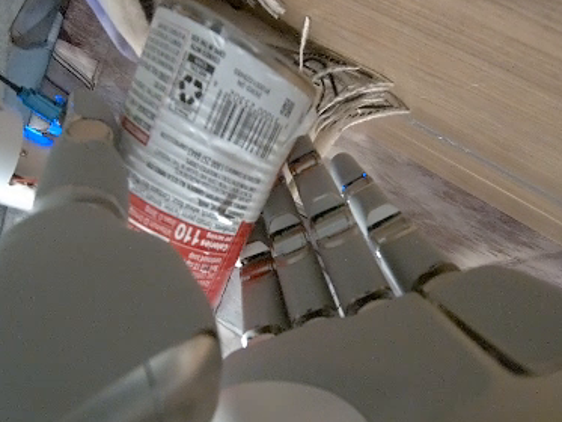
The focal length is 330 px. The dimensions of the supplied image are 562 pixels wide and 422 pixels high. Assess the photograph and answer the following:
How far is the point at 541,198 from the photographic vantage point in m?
0.443

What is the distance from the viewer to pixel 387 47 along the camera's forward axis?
0.290m

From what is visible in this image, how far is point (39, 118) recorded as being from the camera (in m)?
0.239

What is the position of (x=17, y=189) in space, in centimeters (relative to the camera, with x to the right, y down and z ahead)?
(-18.4, -1.4, 22.2)

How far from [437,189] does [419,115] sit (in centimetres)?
31.9

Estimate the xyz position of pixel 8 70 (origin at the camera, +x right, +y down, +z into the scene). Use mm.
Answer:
(-705, -333, 835)

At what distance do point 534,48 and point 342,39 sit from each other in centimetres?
16.7

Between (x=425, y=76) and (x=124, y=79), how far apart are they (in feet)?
2.559

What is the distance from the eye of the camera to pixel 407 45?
269mm

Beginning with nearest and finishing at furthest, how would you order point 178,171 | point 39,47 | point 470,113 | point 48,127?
1. point 178,171
2. point 48,127
3. point 470,113
4. point 39,47

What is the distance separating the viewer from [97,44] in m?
0.887

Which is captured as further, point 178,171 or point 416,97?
point 416,97

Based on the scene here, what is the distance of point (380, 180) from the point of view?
70.2cm

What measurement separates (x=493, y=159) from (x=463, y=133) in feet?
0.189

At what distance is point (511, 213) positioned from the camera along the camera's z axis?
640mm

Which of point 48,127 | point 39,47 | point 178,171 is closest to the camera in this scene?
point 178,171

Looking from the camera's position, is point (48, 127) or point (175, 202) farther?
point (48, 127)

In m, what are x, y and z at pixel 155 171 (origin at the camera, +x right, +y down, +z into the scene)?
(-0.038, -0.011, 0.098)

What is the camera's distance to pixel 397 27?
0.253 m

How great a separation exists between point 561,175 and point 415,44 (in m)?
0.200

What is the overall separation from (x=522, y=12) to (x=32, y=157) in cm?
30.2

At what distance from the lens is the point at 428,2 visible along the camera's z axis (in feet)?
0.682
